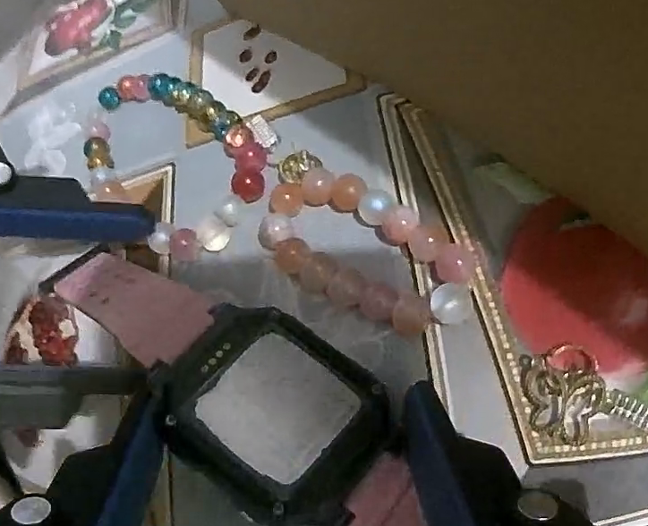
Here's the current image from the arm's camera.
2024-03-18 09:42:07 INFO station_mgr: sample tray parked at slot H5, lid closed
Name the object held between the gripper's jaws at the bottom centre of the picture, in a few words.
a watch
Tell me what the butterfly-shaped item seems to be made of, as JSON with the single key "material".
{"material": "metal"}
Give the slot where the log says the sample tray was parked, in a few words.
slot H5
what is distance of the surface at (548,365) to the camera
4.5 inches.
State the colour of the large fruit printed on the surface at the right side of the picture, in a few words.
red
